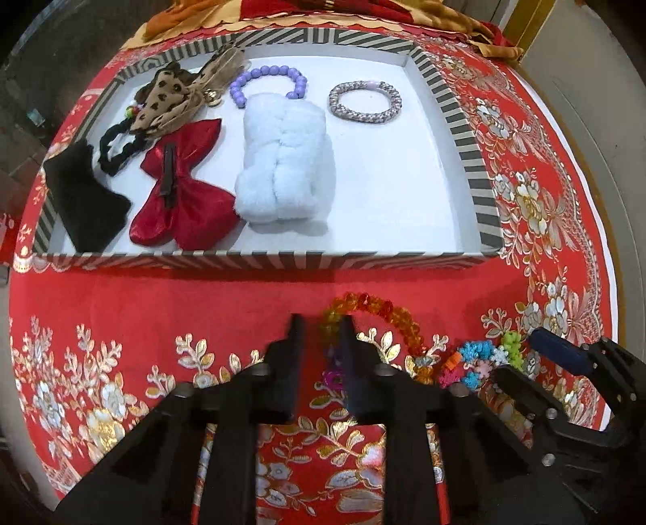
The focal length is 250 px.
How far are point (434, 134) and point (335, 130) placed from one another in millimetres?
81

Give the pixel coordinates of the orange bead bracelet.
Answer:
(376, 311)

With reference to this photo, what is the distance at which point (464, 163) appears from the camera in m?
0.136

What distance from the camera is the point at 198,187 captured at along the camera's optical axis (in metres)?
0.130

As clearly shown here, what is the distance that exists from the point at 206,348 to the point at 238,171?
11.0cm

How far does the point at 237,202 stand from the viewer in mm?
114

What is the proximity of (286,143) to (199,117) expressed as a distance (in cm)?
11.5

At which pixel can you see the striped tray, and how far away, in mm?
[468, 133], 129 mm

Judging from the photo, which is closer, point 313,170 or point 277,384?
point 277,384

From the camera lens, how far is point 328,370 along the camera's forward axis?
4.88 inches

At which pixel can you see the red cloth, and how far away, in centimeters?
(162, 299), 12.8 centimeters

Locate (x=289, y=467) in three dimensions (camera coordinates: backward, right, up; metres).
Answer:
(-0.108, -0.018, -0.118)

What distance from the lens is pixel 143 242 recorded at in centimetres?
12.5

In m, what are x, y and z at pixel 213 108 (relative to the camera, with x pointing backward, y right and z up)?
(-0.164, -0.088, 0.130)

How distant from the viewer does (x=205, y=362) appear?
121 mm

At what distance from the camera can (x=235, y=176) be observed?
0.147 meters

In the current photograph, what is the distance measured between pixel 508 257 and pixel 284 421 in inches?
7.15

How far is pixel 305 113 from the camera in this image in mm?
116

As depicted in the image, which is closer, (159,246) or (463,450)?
(463,450)

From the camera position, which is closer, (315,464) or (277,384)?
(277,384)
